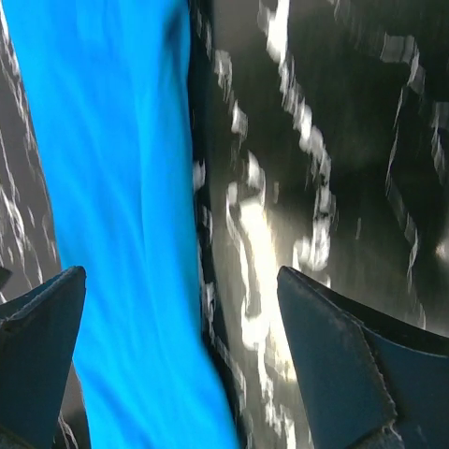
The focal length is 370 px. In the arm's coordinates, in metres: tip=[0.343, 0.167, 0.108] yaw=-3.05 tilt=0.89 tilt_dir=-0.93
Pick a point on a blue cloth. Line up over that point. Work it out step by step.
Blue cloth: at (104, 63)
Spot straight below the gripper: (265, 240)
Gap right in the picture ≈ -0.107 m
Gap up in the picture ≈ 0.116 m
Picture right, in the arm's axes = (cos(yaw), sin(yaw)) = (cos(-3.05), sin(-3.05)) = (-0.996, -0.091)
Picture up, in the arm's axes = (-sin(yaw), cos(yaw)) = (0.091, -0.996)
Move = gap right * picture right + gap up * picture up = -0.107 * (-0.996, -0.091) + 0.116 * (0.091, -0.996) = (0.117, -0.106) m
Goal = tip + move = (0.343, 0.167) + (0.117, -0.106) = (0.460, 0.061) m
Length of the move = sqrt(0.117^2 + (-0.106)^2) = 0.158 m
Lined up to begin with (within 0.02 m)? 0.158 >= 0.02, so no
